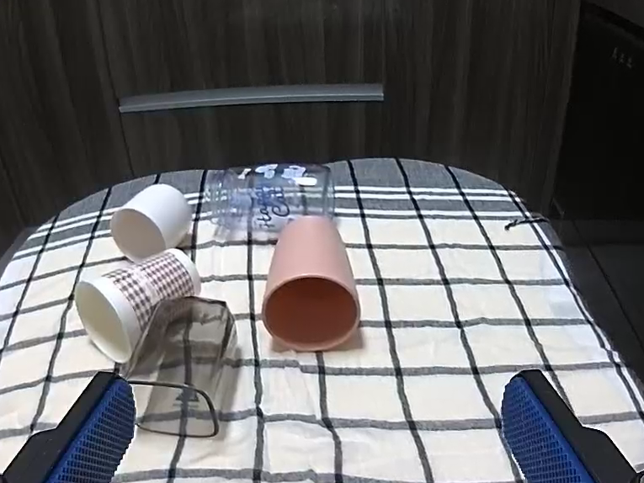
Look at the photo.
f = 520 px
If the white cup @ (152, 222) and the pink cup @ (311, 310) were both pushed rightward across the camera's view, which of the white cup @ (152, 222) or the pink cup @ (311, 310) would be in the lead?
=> the pink cup
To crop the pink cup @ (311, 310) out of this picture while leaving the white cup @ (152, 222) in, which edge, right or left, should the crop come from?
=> right
